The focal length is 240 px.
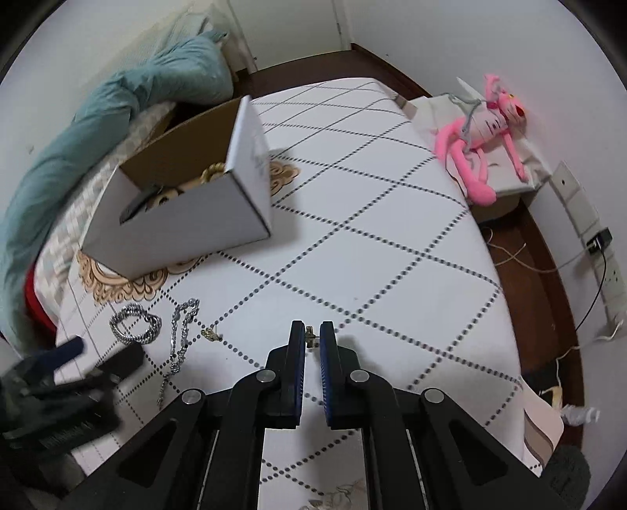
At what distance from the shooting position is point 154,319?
177 mm

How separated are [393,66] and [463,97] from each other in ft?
2.832

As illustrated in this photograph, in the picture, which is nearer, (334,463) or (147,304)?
(334,463)

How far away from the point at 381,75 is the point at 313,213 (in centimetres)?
155.8

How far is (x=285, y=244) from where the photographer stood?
18.2 cm

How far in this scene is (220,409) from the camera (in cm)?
6.2

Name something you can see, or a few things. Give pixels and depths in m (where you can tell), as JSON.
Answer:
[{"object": "box", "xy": [188, 212], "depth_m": 0.145}, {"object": "small gold earring", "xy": [309, 337]}]

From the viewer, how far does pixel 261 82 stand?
4.649 feet

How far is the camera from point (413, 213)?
0.169 meters

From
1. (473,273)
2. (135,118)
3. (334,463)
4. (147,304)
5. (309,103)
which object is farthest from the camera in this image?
(135,118)

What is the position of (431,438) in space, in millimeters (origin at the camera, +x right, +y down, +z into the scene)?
(32, 45, 46)

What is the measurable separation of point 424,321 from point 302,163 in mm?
176

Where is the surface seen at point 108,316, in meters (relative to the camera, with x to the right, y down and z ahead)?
(-0.230, 0.056, 0.198)

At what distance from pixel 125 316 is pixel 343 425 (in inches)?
9.34

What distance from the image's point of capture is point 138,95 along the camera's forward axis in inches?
18.64

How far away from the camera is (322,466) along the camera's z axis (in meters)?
0.111

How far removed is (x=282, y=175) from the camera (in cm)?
21.6

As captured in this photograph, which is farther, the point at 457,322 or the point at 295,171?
the point at 295,171
